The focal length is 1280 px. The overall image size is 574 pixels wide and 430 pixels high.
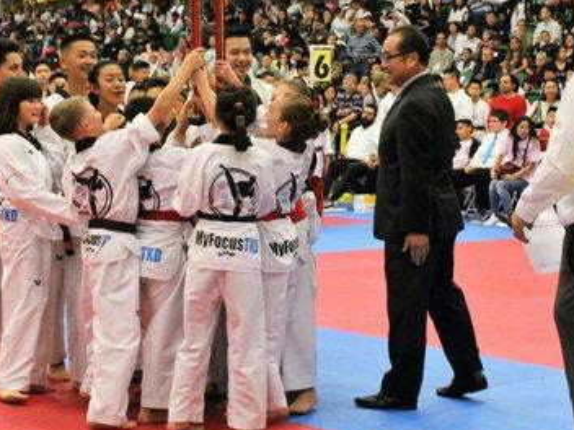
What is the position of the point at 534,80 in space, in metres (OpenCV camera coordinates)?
(4.06, -2.21, 20.83)

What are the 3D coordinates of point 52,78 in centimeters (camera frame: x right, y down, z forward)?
(-241, -140, 1326)

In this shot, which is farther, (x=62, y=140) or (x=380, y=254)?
(x=380, y=254)

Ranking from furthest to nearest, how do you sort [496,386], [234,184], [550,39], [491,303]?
[550,39]
[491,303]
[496,386]
[234,184]

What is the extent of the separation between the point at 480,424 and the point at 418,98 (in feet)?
5.69

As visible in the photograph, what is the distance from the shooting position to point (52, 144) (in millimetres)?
7593

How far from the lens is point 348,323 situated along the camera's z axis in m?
9.59

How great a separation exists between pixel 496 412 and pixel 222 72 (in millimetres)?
2340

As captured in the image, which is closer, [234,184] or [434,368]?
[234,184]

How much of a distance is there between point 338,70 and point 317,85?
418 cm

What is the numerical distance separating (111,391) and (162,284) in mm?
595

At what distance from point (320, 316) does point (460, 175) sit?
7.96m

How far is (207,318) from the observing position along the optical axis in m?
6.38

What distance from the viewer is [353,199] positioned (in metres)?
19.2

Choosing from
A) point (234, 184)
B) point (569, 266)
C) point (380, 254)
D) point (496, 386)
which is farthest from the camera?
point (380, 254)

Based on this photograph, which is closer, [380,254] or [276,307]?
[276,307]

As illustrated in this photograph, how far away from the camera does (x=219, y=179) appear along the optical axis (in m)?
6.24

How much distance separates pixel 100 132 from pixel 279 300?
4.19 feet

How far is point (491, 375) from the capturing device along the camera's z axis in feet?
25.6

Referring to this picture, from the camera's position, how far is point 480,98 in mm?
19942

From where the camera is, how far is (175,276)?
6595mm

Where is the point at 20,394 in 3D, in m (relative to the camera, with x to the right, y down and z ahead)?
(-1.45, 0.98, 7.08)

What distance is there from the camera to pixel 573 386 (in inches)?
189
